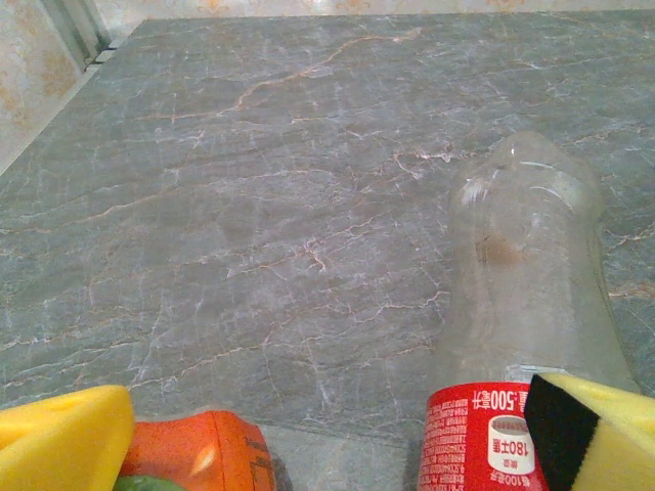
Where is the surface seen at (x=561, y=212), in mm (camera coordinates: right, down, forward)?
(91, -13, 153)

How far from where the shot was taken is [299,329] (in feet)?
0.607

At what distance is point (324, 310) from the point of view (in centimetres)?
19.0

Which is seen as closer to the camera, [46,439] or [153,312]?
[46,439]

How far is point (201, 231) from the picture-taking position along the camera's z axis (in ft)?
0.746

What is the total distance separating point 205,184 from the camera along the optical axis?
0.252 m

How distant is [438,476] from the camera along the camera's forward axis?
11.4cm

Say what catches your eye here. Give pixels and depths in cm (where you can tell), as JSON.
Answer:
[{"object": "orange bottle", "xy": [200, 450], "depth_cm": 10.8}, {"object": "clear red-labelled bottle", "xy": [517, 308]}]

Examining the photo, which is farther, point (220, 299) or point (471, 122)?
point (471, 122)

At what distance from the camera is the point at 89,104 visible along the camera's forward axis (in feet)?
1.056

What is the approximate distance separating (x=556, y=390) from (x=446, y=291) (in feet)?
0.368

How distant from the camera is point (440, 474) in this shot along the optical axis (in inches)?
4.48

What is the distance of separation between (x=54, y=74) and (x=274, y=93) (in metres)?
0.261

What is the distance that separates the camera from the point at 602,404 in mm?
72

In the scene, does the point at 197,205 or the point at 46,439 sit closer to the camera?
the point at 46,439

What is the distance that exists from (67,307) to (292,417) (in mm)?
129

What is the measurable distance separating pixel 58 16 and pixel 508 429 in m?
0.512

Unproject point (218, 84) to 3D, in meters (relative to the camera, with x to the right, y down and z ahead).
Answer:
(-0.085, -0.133, 0.328)
